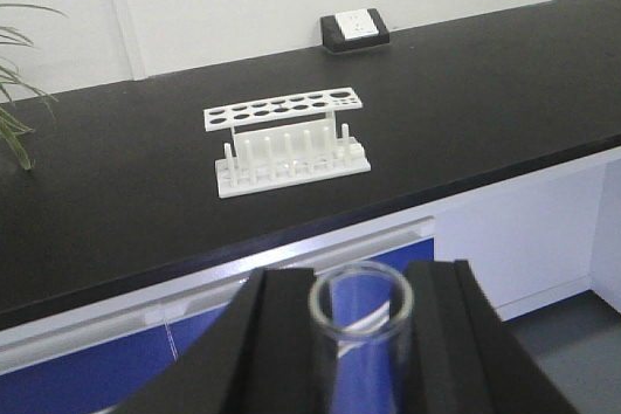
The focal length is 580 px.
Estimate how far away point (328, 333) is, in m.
0.090
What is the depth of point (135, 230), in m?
0.735
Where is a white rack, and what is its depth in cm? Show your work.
Location: (296, 152)
Endpoints: (280, 95), (295, 184)
Size in the image = √((295 − 280)² + (184 − 95)²) = 90 px
Actual size ≈ 13.5 cm
Depth = focal length × actual size ÷ size in the image = 580 × 13.5 ÷ 90 = 87.0 cm
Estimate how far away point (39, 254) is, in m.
0.703
